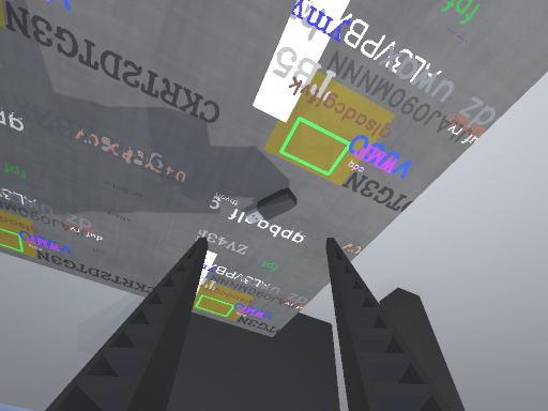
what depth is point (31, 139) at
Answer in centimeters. Approximately 18.5 centimeters.
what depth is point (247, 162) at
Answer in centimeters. Approximately 18.3 centimeters.
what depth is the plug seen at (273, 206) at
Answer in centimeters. Approximately 19.1 centimeters.
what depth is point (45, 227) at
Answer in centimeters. Approximately 23.8 centimeters.
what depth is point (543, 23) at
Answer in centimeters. Approximately 12.6 centimeters.
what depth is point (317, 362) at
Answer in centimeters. Approximately 121.9 centimeters.
